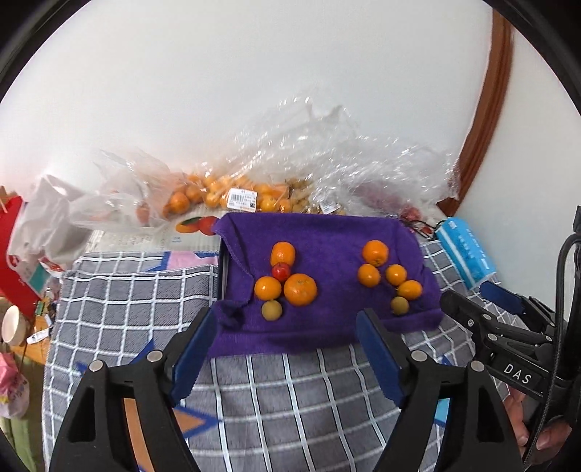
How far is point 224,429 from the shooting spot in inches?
6.54

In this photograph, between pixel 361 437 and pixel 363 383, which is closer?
pixel 361 437

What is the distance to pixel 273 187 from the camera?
40.2cm

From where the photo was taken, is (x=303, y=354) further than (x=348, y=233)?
No

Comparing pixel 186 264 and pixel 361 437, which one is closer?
pixel 361 437

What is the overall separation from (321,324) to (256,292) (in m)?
0.091

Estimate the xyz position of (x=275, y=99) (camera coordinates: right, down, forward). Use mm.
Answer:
(-23, -290, 352)

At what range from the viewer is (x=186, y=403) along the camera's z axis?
0.179m

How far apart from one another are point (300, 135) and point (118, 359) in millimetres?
451

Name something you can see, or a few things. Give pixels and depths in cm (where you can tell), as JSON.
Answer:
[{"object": "purple towel", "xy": [327, 232], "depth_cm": 38.2}, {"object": "largest", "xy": [300, 289], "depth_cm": 26.9}, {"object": "blue tissue pack", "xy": [464, 251], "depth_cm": 35.0}, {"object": "yellowish fruit", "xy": [271, 310], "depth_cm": 25.7}, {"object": "red bag", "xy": [15, 254]}, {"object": "grey checked cloth", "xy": [138, 291], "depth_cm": 26.2}]

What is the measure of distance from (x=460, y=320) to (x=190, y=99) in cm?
49.2

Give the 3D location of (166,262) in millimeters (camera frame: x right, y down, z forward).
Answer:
(-181, 15, 302)

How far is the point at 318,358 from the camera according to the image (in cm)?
24.3

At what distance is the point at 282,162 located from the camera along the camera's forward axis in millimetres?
386

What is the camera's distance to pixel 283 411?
0.637ft

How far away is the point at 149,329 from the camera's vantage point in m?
0.230

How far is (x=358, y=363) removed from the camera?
0.799ft

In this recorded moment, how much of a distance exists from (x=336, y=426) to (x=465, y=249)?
15.75 inches
